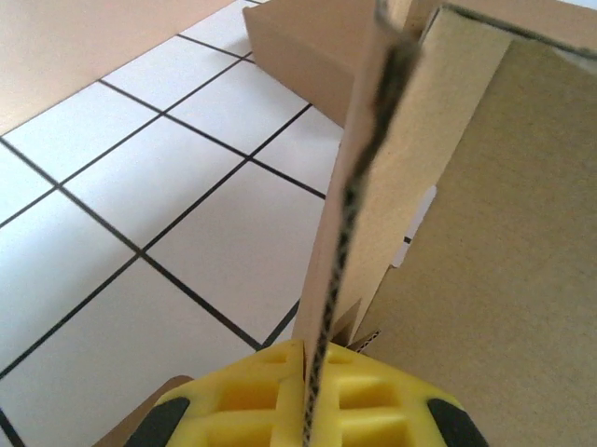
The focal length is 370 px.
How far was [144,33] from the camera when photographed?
36.6 cm

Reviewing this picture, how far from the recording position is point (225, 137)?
0.936 ft

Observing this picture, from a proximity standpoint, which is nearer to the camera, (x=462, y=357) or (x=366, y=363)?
(x=366, y=363)

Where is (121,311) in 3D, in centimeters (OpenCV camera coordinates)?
(-9.7, 4.8, 20.3)

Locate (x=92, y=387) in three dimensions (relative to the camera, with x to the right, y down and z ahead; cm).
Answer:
(-10.1, 8.0, 18.0)

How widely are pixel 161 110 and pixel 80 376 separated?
218 millimetres

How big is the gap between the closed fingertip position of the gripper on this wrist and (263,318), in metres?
0.104

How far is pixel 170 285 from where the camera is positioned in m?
0.211

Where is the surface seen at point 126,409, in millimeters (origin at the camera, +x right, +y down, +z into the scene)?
(-81, 87, 173)

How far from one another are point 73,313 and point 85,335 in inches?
0.69

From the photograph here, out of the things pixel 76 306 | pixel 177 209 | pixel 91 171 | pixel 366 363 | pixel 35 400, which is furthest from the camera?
pixel 91 171

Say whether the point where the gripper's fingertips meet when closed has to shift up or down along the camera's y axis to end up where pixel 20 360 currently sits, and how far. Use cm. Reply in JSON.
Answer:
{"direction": "down", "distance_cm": 3.7}

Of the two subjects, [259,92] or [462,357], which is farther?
[259,92]

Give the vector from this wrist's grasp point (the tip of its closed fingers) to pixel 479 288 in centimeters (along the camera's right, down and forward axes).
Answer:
(4.7, -1.7, 0.4)

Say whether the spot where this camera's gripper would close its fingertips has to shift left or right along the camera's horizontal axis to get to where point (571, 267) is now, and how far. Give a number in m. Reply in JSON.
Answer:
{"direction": "right", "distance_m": 0.065}

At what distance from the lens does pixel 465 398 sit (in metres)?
0.126

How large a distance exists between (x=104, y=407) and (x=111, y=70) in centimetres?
31.4

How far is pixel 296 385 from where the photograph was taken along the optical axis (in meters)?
0.069

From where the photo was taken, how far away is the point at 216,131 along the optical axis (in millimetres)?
290

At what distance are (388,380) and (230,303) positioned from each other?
0.468ft

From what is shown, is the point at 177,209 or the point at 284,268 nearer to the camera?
the point at 284,268

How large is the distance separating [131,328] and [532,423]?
18.3cm

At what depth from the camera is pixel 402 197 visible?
0.271ft

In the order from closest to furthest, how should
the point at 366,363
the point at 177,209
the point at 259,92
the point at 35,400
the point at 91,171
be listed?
the point at 366,363 < the point at 35,400 < the point at 177,209 < the point at 91,171 < the point at 259,92

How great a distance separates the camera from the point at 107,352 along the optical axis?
0.190 meters

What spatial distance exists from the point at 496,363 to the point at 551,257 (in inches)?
1.69

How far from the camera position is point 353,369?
7.5 cm
